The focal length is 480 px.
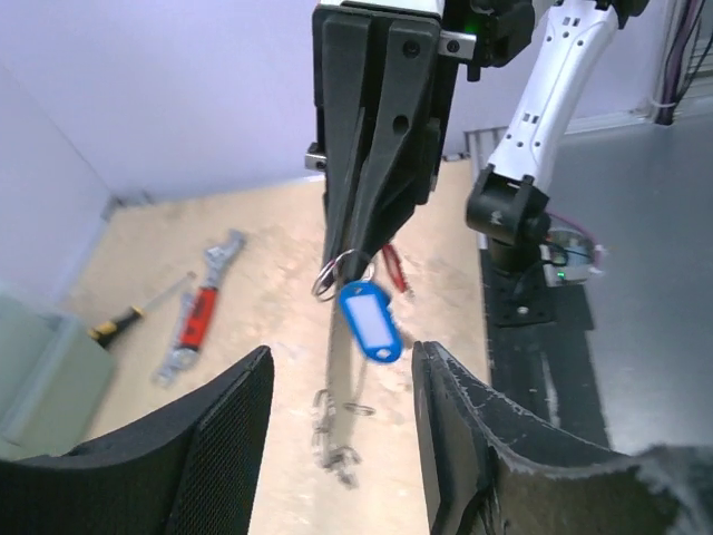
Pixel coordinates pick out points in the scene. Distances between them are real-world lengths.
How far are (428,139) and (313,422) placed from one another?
0.41m

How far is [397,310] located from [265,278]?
22.3 centimetres

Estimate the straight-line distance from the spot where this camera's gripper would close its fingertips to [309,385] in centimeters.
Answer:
47.6

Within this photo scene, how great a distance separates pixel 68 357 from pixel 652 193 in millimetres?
802

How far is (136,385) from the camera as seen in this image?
67.5 cm

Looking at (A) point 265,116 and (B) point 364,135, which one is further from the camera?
(A) point 265,116

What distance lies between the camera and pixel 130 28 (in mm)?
741

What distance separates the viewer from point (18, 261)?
803 millimetres

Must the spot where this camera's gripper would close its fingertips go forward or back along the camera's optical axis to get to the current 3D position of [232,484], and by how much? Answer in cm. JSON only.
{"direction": "back", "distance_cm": 4.6}

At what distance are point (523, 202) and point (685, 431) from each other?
0.28 meters

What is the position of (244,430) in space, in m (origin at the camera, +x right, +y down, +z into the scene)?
(-0.026, 0.037, 0.111)

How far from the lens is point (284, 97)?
31.72 inches

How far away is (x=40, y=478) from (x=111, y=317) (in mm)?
819

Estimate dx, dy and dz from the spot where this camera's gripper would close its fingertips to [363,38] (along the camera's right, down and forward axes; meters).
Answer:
(0.005, -0.128, 0.068)

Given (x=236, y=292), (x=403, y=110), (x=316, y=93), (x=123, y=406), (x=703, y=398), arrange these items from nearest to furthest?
1. (x=403, y=110)
2. (x=316, y=93)
3. (x=703, y=398)
4. (x=123, y=406)
5. (x=236, y=292)

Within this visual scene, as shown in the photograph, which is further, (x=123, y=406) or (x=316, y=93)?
(x=123, y=406)

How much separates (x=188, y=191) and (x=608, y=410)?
0.85 metres

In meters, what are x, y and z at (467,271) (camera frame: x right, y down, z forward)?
(0.152, 0.005, 0.653)

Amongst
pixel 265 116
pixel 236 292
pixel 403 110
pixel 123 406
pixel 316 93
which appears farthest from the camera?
pixel 265 116

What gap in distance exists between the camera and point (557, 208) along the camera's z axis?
67.2cm

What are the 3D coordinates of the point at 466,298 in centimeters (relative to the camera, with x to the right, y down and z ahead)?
(14.4, 4.0, 62.6)

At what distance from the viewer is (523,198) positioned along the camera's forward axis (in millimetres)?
505

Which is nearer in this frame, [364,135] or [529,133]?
[364,135]

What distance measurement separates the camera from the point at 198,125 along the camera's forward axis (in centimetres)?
86.7

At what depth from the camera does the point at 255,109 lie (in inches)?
32.77

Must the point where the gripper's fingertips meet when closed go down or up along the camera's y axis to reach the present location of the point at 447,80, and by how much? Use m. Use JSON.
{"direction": "up", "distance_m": 0.121}

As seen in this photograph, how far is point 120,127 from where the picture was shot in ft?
2.93
